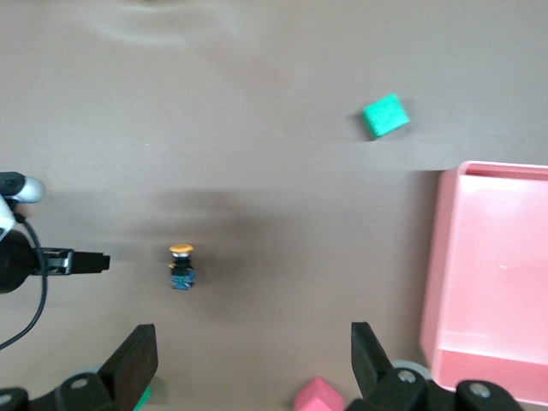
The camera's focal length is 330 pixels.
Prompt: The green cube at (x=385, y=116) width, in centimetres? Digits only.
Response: 5.6

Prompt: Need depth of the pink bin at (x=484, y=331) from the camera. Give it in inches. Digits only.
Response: 21.4

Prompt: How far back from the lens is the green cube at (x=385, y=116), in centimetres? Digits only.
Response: 49.5

